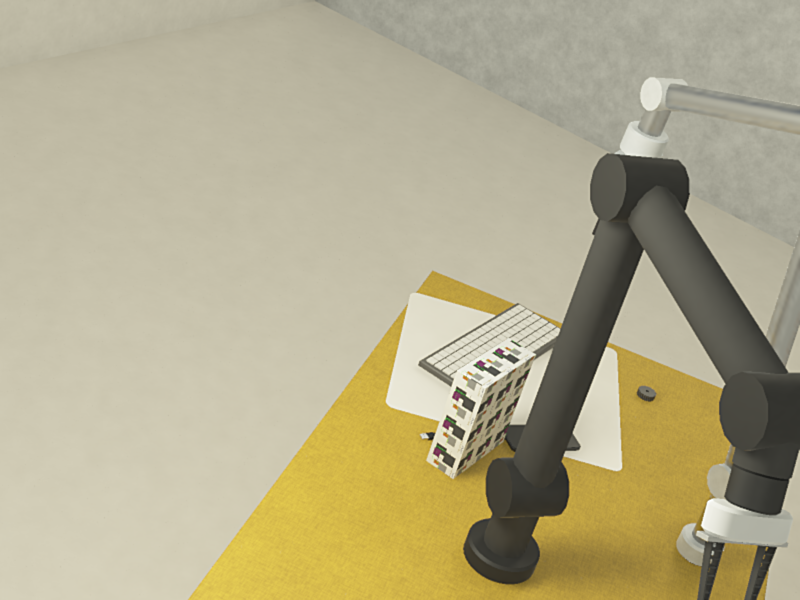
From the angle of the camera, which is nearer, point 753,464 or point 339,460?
point 753,464

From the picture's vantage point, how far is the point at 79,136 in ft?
15.28

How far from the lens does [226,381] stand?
3664 millimetres

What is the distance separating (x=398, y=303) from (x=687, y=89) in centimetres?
221.9

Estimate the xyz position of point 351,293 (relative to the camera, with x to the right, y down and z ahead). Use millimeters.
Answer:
(-160, -21, 4228)

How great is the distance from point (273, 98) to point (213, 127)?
1.470 feet

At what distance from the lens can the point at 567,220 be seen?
5.09 meters

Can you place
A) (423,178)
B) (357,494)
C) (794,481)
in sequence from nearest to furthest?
1. (357,494)
2. (794,481)
3. (423,178)

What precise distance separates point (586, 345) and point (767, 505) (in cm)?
39.2

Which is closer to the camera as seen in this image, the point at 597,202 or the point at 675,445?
the point at 597,202

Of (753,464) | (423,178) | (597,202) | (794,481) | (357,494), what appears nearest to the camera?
(753,464)

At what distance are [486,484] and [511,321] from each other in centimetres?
68.5

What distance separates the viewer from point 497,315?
260.3cm

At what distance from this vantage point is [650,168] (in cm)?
164.8

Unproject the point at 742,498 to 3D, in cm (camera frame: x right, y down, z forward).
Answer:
(38.9, 22.6, 145.9)

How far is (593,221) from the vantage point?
16.872 ft

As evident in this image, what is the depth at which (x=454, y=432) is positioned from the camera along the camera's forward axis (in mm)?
2117

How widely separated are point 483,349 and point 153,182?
2.33 m

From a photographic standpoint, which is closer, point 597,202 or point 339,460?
point 597,202

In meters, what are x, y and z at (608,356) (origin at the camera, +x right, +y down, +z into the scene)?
(0.423, 0.115, 2.606)

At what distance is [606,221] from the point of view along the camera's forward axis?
1.69m

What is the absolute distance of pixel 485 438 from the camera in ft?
7.15

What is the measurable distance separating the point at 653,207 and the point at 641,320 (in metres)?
3.00
